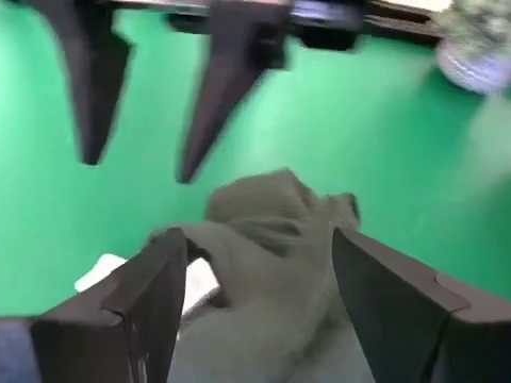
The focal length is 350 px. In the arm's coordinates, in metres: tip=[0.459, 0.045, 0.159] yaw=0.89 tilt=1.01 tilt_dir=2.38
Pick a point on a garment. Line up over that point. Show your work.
Garment: pixel (275, 338)
Where the gripper would land: (214, 353)
Gap right in the picture ≈ 0.041 m
Gap up in the picture ≈ 0.010 m
Picture right, in the arm's axes = (cos(yaw), sin(yaw)) = (cos(0.89), sin(0.89)) = (0.629, 0.777)
Picture up, in the arm's axes = (-sin(yaw), cos(yaw)) = (-0.777, 0.629)
Move = gap right · picture right + gap up · picture up = 0.041 · (0.629, 0.777) + 0.010 · (-0.777, 0.629) = (0.018, 0.038) m
Target = tip + move = (0.459, 0.045) + (0.018, 0.038) = (0.477, 0.083) m
Distance to move = √(0.018² + 0.038²) = 0.042 m
Lined up already (within 0.02 m)? 0.042 ≥ 0.02, so no
